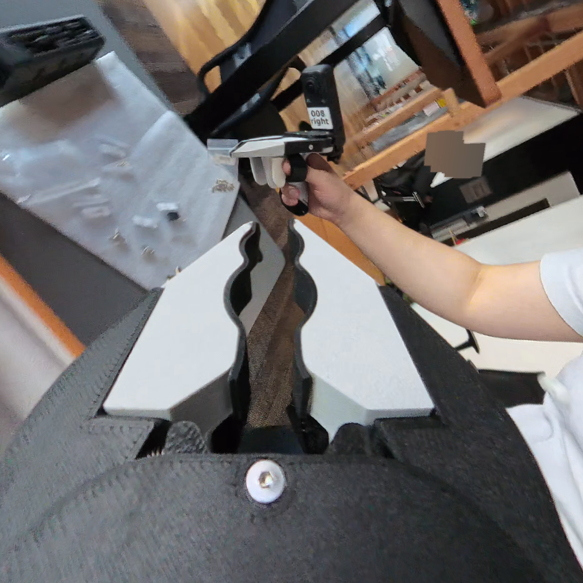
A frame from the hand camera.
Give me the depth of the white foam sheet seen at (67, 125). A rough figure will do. ~34 cm
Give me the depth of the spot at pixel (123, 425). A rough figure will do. ~6 cm
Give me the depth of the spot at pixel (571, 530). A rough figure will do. ~27 cm
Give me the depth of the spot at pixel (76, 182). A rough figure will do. ~32 cm
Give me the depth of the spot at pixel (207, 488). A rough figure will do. ~5 cm
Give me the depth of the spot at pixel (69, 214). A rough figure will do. ~31 cm
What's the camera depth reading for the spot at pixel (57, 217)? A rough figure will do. ~30 cm
